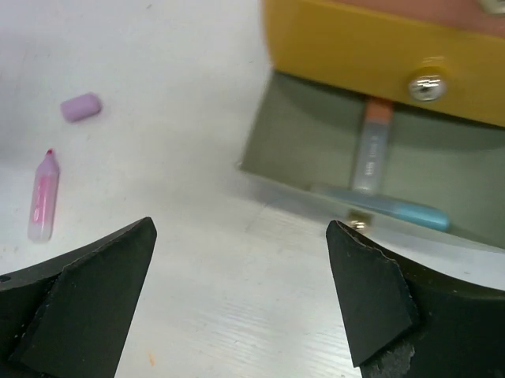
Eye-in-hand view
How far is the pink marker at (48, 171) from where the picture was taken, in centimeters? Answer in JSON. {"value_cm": 34.8}
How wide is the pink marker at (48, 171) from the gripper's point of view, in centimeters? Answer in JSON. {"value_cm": 2.4}
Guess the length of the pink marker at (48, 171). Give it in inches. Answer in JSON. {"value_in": 4.2}
